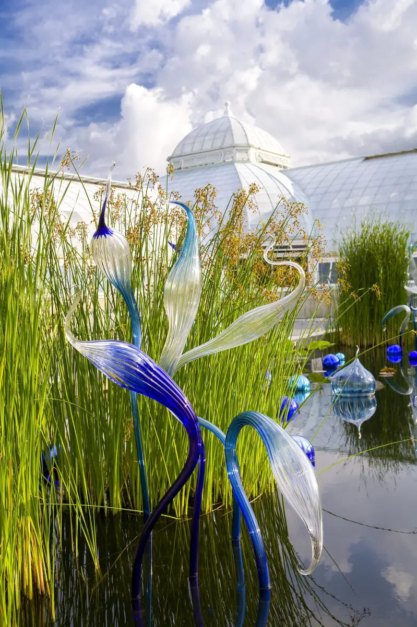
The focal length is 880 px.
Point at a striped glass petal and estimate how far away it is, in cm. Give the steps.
Location: (157, 389)
Edges: (80, 294), (195, 562)
Apparent size = sqrt((195 - 80)**2 + (562 - 294)**2) = 292 px
Physical size ~ 130.1 cm
Distance = focal length * physical size / apparent size = 880 * 130.1 / 292 = 392.1 cm
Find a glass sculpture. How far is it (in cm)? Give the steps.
Location: (175, 399)
Edges: (109, 173), (303, 572)
Apparent size = sqrt((303 - 109)**2 + (572 - 173)**2) = 444 px
Physical size ~ 212.3 cm
Distance = focal length * physical size / apparent size = 880 * 212.3 / 444 = 420.8 cm
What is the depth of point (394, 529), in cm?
540.9
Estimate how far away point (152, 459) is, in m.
5.498
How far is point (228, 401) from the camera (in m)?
5.642
